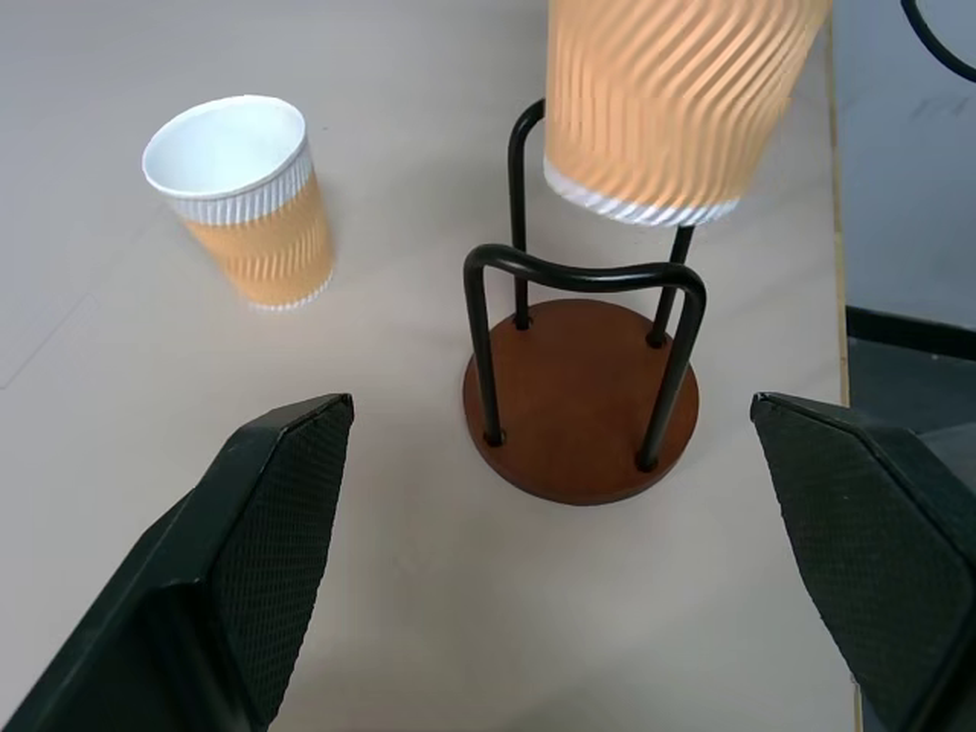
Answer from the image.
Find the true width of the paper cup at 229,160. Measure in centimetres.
~6.4 cm.
